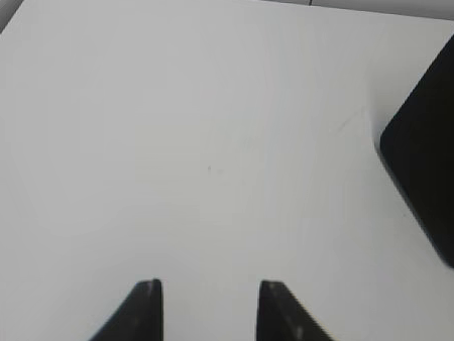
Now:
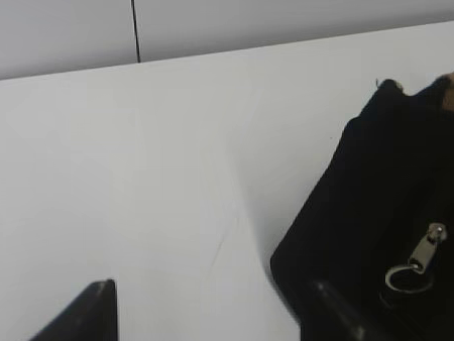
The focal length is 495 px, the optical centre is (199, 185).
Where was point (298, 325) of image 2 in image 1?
[389, 175]
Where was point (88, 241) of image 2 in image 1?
[254, 94]
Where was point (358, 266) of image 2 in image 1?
[449, 117]
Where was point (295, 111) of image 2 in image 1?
[424, 60]
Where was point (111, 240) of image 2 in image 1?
[270, 98]
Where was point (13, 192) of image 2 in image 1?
[210, 56]
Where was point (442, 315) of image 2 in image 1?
out of view
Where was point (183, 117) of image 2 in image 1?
[337, 44]
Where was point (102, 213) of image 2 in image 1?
[267, 82]
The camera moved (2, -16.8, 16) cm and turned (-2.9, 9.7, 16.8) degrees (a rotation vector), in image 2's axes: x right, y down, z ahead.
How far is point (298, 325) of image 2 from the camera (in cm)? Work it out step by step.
In image 1: (389, 175)
Lens distortion: small
Without the rotation = (389, 175) rotated by (2.9, -9.7, -16.8) degrees = (286, 111)
Shift in y = 111 − 325 = -214 px
Pixels from centre = 111 − 185 = -74 px
Depth = (focal length × move down − pixels from centre × move ahead) ÷ shift = (495 × (-16.8) − (-74) × 16) ÷ (-214) = (-8316 − (-1184)) ÷ (-214) = -7132 ÷ (-214) = 33.3 cm
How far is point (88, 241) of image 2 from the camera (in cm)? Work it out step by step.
In image 1: (254, 94)
Lens distortion: small
Without the rotation = (254, 94) rotated by (2.9, -9.7, -16.8) degrees = (139, 68)
Shift in y = 68 − 241 = -173 px
Pixels from centre = 68 − 185 = -117 px
Depth = (focal length × move down − pixels from centre × move ahead) ÷ shift = (495 × (-16.8) − (-117) × 16) ÷ (-173) = (-8316 − (-1872)) ÷ (-173) = -6444 ÷ (-173) = 37.2 cm
